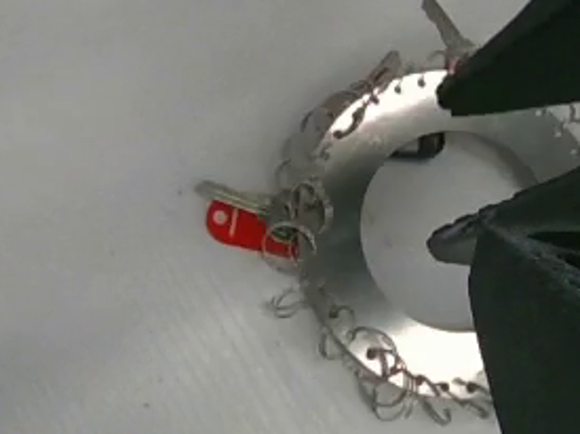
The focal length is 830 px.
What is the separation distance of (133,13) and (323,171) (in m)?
0.113

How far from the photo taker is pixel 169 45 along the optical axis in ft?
1.209

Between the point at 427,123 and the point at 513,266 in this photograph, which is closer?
the point at 513,266

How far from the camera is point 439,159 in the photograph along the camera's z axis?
14.93 inches

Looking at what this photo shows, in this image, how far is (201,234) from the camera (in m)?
0.353

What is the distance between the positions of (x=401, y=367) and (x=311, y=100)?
0.401 ft

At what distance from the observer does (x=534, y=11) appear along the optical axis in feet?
0.730

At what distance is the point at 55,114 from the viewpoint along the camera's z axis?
13.87 inches

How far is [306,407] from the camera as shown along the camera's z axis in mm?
346

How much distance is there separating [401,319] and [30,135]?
0.177m

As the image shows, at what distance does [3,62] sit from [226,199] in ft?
0.382

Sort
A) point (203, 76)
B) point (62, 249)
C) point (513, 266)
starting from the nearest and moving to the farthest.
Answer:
point (513, 266) → point (62, 249) → point (203, 76)

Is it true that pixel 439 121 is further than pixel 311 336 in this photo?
Yes

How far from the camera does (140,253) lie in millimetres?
346

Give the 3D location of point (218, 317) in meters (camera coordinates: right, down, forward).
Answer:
(-0.030, 0.041, 0.347)

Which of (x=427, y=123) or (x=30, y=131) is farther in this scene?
(x=427, y=123)

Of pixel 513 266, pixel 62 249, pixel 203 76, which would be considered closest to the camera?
pixel 513 266

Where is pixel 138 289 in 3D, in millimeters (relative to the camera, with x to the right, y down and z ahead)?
(-63, 30, 343)

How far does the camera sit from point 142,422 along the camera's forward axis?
33.3cm

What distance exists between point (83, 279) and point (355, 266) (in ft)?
0.375

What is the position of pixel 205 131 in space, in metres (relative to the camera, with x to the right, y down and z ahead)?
(-0.038, -0.038, 0.363)

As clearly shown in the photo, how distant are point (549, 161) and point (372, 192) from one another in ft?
0.280

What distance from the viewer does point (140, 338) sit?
1.114 ft
